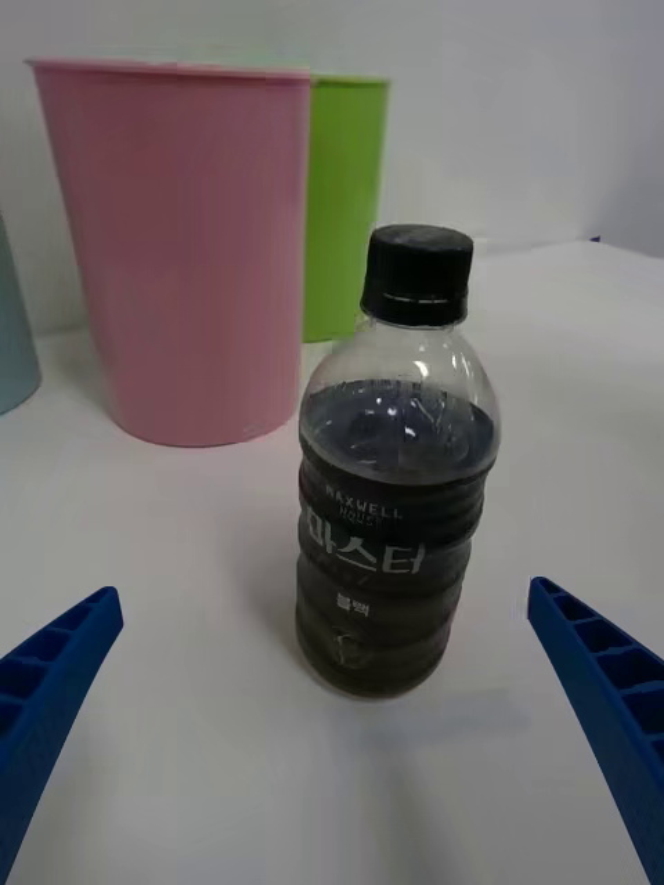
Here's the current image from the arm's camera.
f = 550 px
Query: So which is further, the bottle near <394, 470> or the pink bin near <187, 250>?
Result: The pink bin
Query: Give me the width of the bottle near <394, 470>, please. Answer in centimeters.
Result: 6.3 cm
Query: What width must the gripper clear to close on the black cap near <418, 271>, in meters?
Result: 0.029 m
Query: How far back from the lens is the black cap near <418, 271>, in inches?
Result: 5.7 in
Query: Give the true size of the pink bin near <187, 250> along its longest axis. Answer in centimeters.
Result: 22.5 cm
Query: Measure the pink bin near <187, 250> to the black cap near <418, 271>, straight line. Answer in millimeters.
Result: 204 mm
